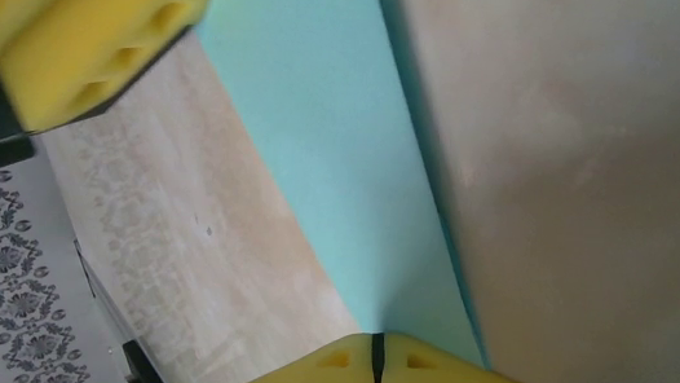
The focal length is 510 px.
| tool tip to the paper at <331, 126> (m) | 0.04 |
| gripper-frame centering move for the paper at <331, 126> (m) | left: 0.01 / up: 0.04 |
